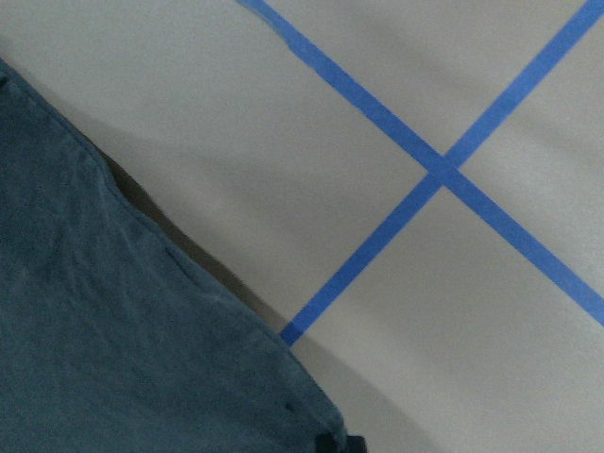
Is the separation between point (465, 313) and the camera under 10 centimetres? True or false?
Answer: false
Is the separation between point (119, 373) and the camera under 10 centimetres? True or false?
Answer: false
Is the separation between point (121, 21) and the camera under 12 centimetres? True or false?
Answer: false
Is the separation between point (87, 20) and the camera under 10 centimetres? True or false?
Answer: false
